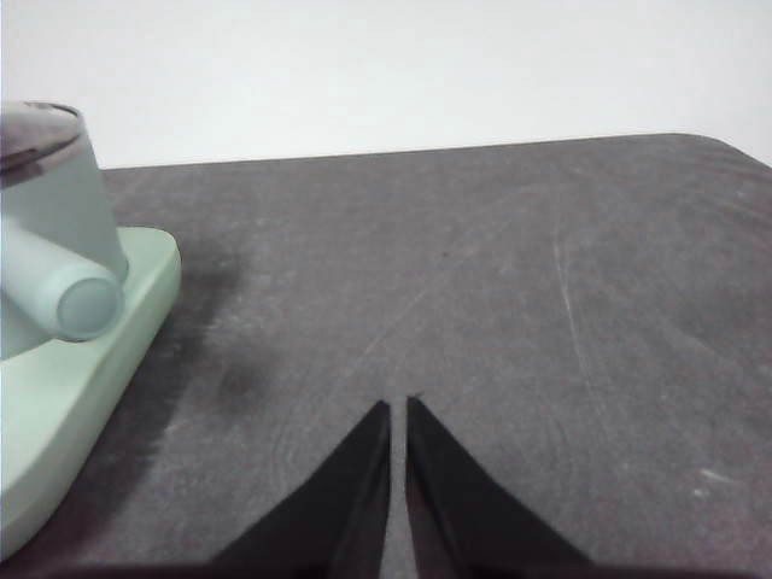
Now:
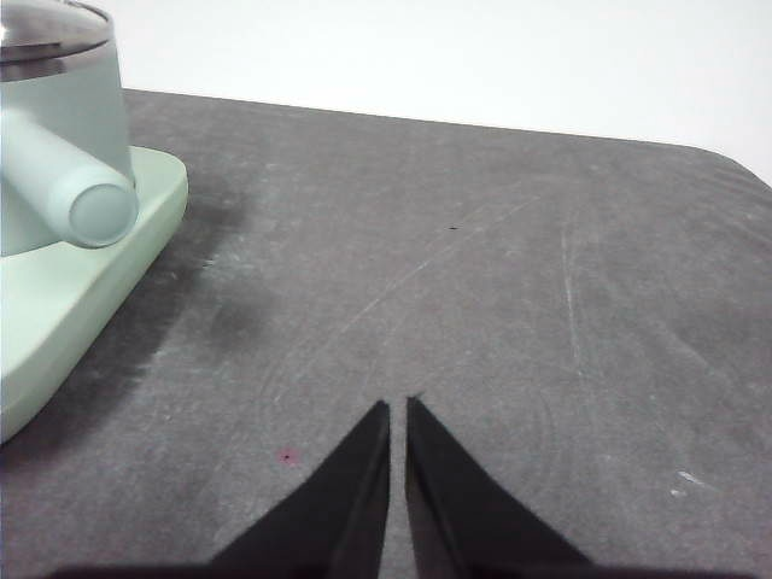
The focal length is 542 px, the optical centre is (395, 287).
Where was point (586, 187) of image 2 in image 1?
[572, 192]
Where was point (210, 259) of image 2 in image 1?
[211, 325]
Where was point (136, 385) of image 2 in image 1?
[151, 463]
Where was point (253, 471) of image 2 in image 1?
hidden
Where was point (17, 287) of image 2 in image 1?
[23, 387]
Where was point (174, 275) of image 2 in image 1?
[177, 346]
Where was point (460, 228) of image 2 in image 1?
[452, 253]
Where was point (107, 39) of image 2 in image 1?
[80, 133]
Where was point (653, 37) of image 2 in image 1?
[614, 36]
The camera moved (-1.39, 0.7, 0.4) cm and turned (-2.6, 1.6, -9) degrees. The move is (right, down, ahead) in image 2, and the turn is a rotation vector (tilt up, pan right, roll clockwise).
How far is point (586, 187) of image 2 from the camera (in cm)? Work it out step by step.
In image 1: (572, 192)
Lens distortion: small
Without the rotation = (572, 192) rotated by (2.6, -1.6, 9) degrees = (571, 195)
Disparity in x = 571 - 586 = -15 px
Pixels from centre = 571 - 395 = 176 px
Depth = (focal length * move right - pixels from centre * move ahead) / disparity = (542 * (-1.39) - 176 * 0.4) / (-15) = (-753.38 - 70.4) / (-15) = -823.78 / (-15) = 54.9 cm
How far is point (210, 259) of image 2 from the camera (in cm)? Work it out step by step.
In image 1: (211, 325)
Lens distortion: small
Without the rotation = (211, 325) rotated by (2.6, -1.6, 9) degrees = (192, 270)
Disparity in x = 192 - 210 = -18 px
Pixels from centre = 192 - 395 = -203 px
Depth = (focal length * move right - pixels from centre * move ahead) / disparity = (542 * (-1.39) - (-203) * 0.4) / (-18) = (-753.38 - (-81.2)) / (-18) = -672.18 / (-18) = 37.3 cm
